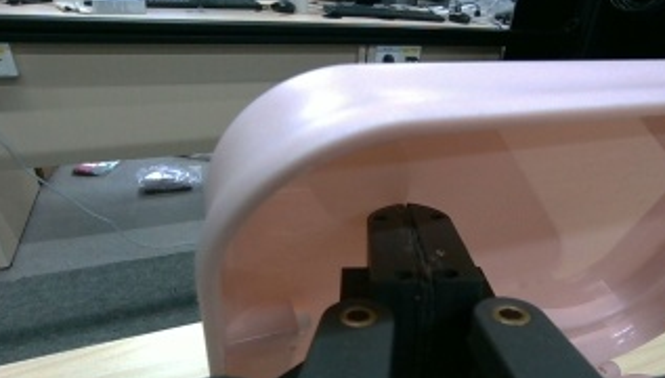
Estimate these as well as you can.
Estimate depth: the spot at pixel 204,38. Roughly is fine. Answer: 94 cm
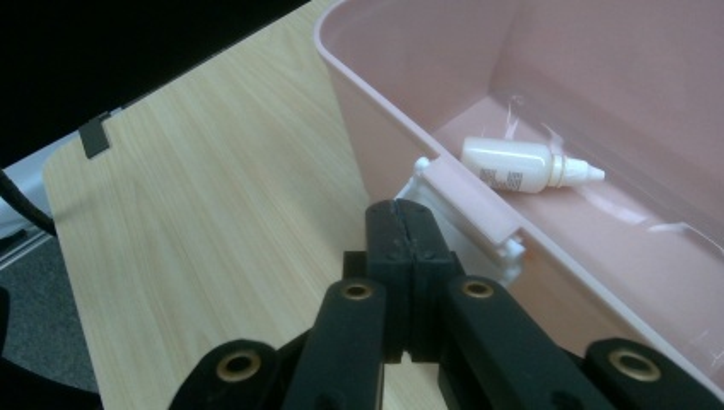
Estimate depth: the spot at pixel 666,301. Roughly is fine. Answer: 20 cm
